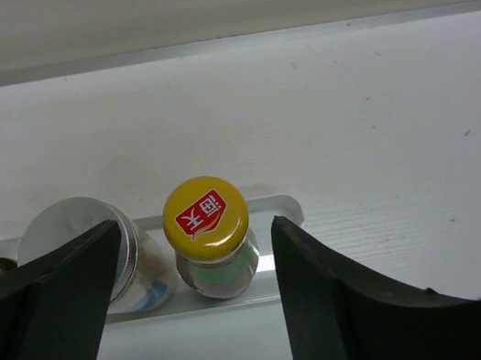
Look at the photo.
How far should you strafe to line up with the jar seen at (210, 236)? right 0.6 centimeters
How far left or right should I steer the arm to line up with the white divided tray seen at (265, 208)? right 5.8 centimeters
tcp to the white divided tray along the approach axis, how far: 10.8 centimeters
